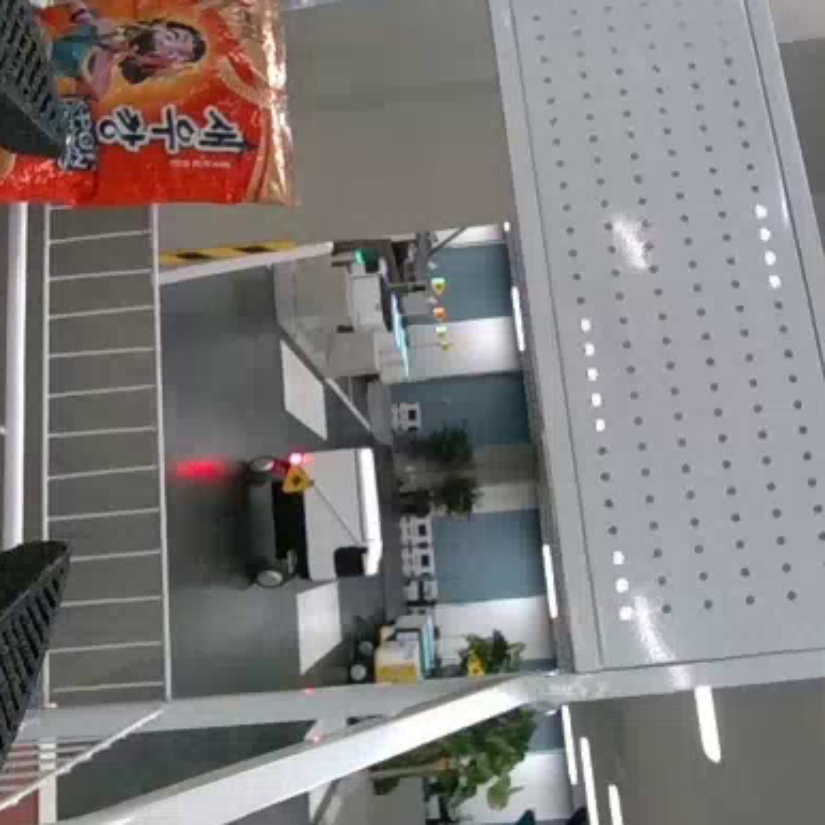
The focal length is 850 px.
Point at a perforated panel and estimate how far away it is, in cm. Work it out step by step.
Location: (685, 266)
Opposite edges: (521, 283), (819, 243)
Span in the image = sqrt((819 - 521)^2 + (283 - 243)^2) = 301 px
True span: about 19.6 cm
Distance from the camera = focal length * true span / span in the image = 850 * 19.6 / 301 = 55.3 cm
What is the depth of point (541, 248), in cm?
55.0
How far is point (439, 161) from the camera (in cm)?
194.1
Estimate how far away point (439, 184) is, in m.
2.047
